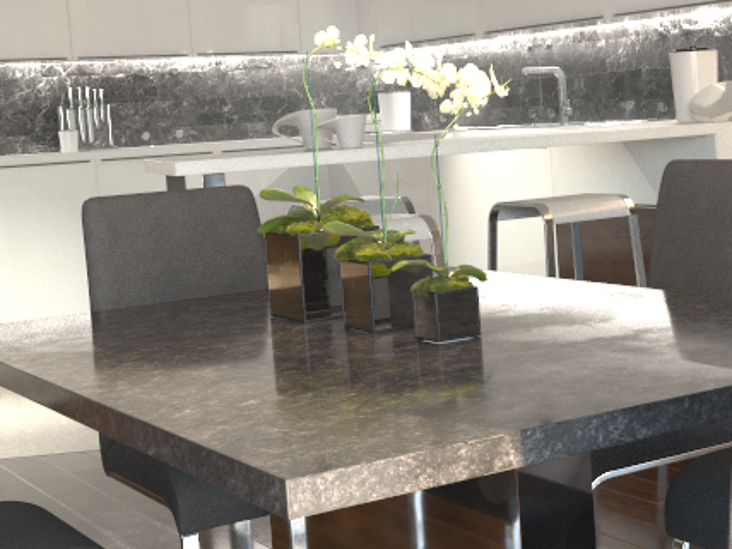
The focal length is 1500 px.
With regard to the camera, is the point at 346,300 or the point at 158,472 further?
the point at 158,472

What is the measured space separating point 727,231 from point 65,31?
5629 millimetres

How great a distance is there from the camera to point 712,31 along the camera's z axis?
20.9 feet

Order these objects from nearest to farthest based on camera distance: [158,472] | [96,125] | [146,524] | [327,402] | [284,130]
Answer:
[327,402] < [158,472] < [146,524] < [96,125] < [284,130]

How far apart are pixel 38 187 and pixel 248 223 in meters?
4.57

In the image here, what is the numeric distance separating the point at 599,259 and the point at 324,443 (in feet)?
15.2

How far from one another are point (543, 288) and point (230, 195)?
0.91 metres

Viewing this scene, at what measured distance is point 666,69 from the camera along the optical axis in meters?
6.71

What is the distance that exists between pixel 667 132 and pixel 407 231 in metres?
3.00

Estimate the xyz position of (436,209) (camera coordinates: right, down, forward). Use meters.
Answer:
(0.34, -0.31, 7.40)

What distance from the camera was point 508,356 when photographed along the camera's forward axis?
210cm

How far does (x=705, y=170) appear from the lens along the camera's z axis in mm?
3162

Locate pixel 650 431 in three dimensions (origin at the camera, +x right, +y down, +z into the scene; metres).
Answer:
(0.32, 0.18, 1.70)

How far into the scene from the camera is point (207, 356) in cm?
236

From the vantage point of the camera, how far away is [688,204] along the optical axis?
10.5 ft

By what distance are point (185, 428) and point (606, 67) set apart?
18.4 feet

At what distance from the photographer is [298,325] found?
261 cm

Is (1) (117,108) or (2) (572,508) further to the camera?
(1) (117,108)

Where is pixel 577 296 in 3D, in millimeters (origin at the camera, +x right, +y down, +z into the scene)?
(370, 42, 2673)

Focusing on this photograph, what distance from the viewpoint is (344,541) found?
258cm

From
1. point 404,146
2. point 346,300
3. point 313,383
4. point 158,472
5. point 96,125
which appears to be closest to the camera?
point 313,383

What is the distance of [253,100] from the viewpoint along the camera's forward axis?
8.90 meters

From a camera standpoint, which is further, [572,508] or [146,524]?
[146,524]
